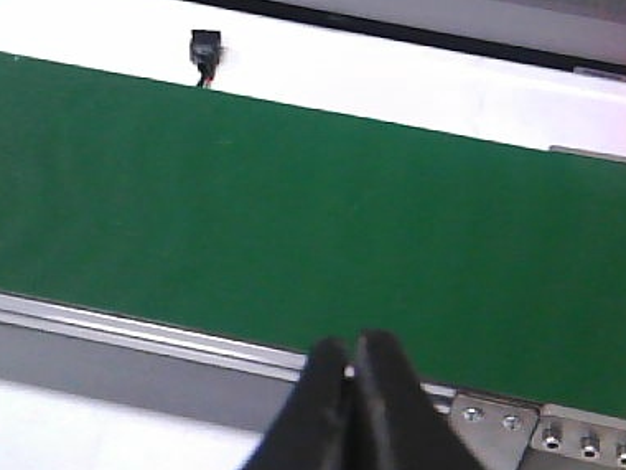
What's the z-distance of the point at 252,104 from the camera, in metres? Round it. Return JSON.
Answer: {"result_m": 0.43}
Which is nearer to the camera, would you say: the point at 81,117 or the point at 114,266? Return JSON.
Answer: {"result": "point at 114,266"}
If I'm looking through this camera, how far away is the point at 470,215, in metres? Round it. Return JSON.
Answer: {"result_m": 0.38}
